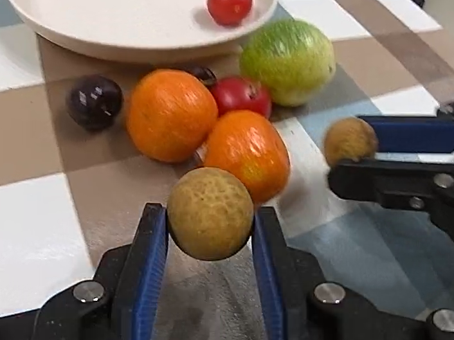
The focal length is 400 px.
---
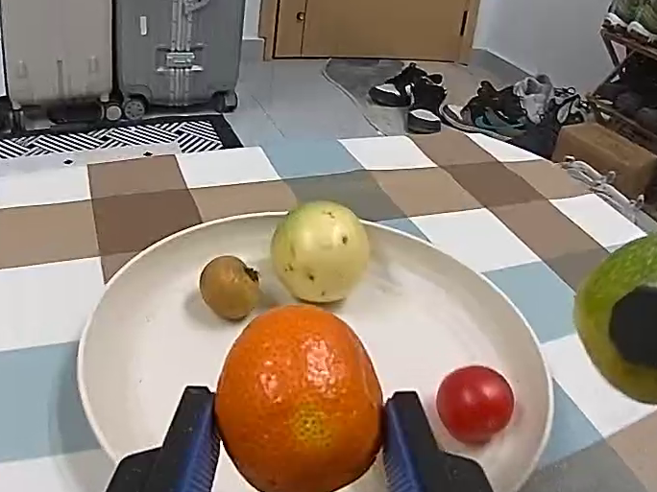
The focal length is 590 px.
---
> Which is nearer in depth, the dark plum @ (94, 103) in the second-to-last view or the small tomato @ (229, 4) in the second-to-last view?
dark plum
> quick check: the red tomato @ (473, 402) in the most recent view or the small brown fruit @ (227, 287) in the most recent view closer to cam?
red tomato
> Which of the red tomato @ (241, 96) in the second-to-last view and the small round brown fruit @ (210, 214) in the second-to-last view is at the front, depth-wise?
small round brown fruit
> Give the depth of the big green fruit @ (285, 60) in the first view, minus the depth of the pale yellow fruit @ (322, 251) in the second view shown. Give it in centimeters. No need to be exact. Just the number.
-9
